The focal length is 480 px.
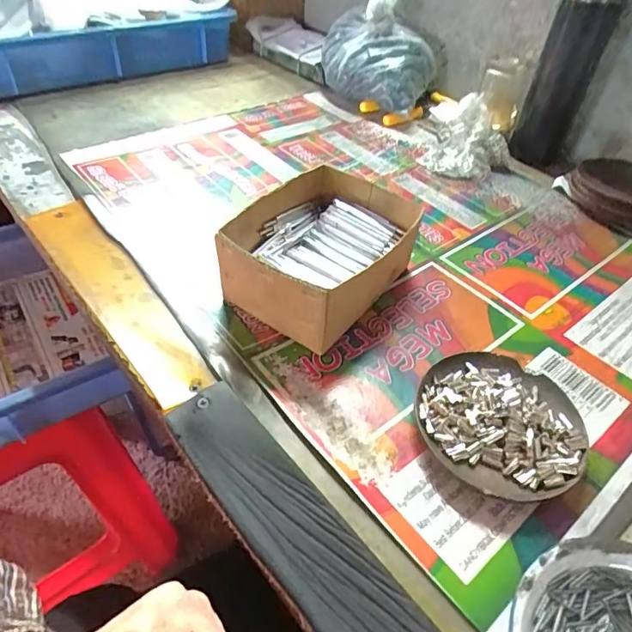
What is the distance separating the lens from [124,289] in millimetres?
419

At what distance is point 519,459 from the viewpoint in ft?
1.027

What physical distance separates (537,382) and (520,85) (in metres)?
0.451

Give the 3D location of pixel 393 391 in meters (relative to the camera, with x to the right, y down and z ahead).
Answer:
(0.059, 0.058, 0.364)

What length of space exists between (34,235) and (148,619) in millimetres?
430

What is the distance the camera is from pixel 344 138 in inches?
25.87

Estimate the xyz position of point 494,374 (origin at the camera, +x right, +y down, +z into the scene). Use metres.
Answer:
(0.135, 0.044, 0.361)

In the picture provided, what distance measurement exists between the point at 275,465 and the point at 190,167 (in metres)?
0.404

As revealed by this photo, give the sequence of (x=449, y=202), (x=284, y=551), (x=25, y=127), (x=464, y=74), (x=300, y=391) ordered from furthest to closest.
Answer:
1. (x=464, y=74)
2. (x=25, y=127)
3. (x=449, y=202)
4. (x=300, y=391)
5. (x=284, y=551)

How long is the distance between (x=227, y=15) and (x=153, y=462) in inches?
33.22

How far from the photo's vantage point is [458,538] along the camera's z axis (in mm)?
289

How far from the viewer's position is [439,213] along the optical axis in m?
0.538

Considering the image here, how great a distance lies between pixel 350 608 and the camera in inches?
10.01

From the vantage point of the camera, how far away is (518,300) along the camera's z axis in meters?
0.446

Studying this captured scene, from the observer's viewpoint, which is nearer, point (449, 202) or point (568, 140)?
point (449, 202)

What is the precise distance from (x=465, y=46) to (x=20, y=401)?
72.5cm

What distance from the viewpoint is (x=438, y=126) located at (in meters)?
0.648

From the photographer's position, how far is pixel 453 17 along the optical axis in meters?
0.679

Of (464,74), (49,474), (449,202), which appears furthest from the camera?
(49,474)

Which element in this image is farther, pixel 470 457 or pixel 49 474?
pixel 49 474

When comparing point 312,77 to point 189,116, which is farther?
point 312,77

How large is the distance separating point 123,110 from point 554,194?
0.584 meters

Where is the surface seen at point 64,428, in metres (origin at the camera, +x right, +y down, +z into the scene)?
(-0.270, 0.121, 0.514)
